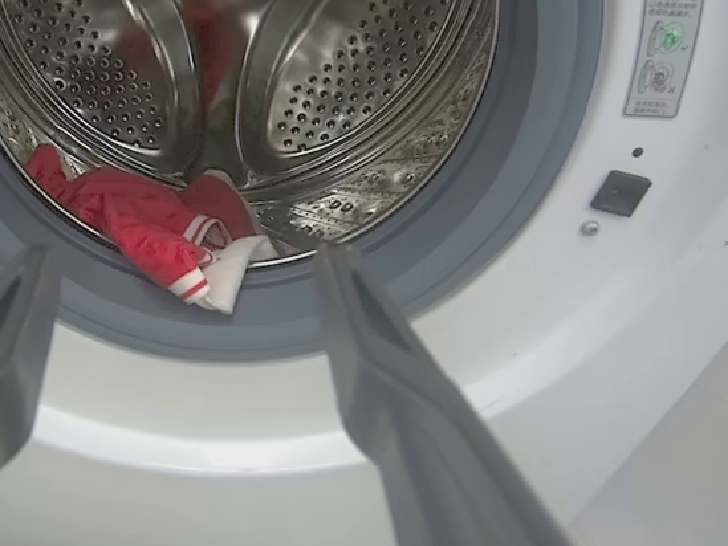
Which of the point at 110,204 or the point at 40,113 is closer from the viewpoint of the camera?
the point at 110,204

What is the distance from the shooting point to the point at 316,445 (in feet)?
1.447

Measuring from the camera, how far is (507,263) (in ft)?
1.280

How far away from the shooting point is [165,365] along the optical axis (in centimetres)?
39.7

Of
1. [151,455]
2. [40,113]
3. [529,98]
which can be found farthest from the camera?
[40,113]

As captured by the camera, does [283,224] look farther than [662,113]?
Yes

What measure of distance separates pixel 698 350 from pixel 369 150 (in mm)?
414

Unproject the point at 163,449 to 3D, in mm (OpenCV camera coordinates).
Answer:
(-131, 118, 423)

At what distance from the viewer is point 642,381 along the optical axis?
1.401ft

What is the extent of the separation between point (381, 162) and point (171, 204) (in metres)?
0.280

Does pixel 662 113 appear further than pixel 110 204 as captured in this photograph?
No

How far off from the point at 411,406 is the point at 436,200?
1.095ft

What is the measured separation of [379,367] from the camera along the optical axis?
0.270ft

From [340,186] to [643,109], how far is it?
0.430m

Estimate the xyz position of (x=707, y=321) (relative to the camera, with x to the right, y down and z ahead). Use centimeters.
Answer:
(18.1, 2.5, 40.7)

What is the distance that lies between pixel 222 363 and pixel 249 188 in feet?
1.300

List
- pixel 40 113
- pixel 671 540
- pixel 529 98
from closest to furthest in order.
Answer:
pixel 529 98 < pixel 40 113 < pixel 671 540

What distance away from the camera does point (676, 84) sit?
341mm

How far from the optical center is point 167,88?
67.8 centimetres

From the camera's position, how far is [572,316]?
411mm

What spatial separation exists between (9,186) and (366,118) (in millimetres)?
454

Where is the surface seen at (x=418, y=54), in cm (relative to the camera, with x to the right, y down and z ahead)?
(5.7, -23.6, 72.8)

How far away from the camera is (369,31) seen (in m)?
0.696
